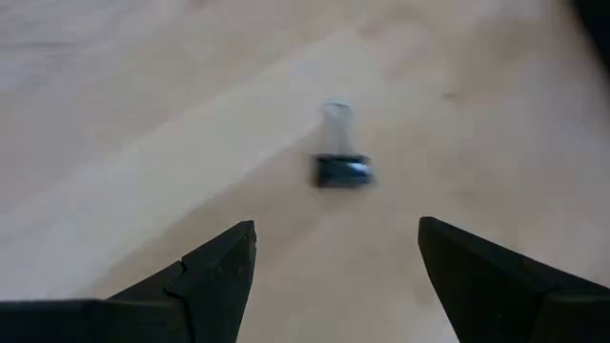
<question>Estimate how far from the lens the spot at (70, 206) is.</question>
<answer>Approx. 14.5 centimeters</answer>
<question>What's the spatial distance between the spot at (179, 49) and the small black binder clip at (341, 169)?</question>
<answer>Approx. 11.6 centimeters</answer>
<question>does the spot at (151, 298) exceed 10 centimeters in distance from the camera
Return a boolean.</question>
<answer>False</answer>
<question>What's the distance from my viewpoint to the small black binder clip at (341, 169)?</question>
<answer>Approx. 19.2 centimeters</answer>
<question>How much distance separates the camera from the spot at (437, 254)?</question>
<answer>Approx. 9.2 centimeters</answer>
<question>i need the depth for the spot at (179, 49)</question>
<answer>Approx. 17.1 centimeters</answer>
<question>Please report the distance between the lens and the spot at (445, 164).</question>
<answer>Approx. 22.7 centimeters</answer>
